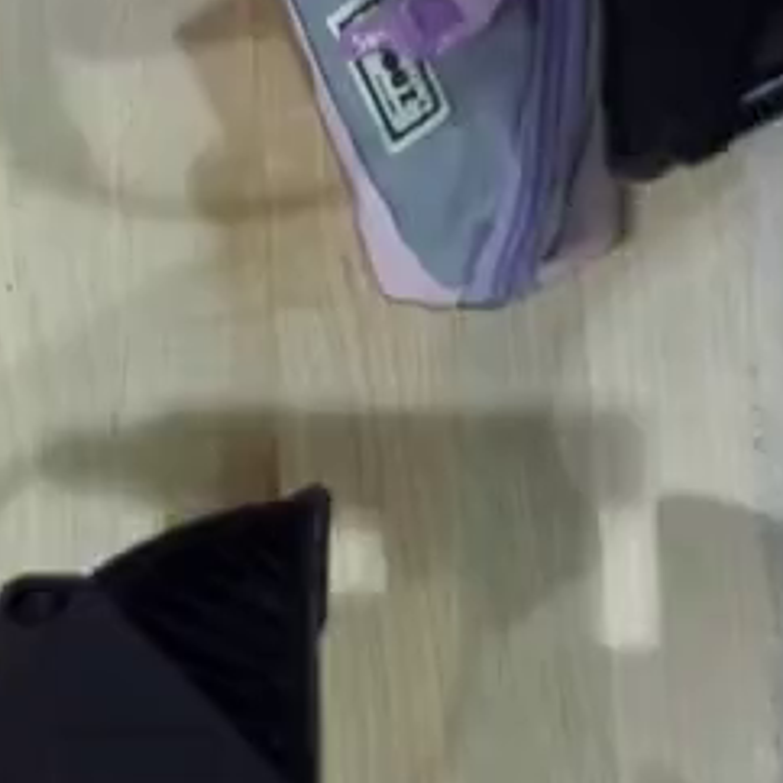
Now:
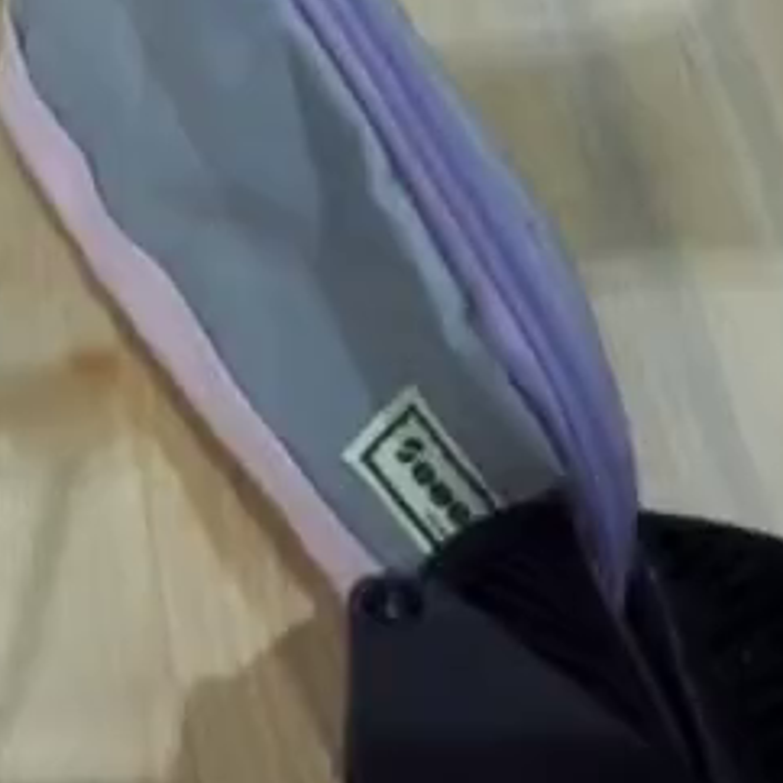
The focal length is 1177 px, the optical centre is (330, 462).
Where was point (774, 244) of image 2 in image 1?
out of view
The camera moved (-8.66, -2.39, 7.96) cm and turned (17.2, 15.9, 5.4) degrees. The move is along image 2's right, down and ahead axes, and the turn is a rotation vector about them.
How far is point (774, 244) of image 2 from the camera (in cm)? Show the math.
In image 1: out of view, so can't triangulate
Estimated depth ~ 34.1 cm
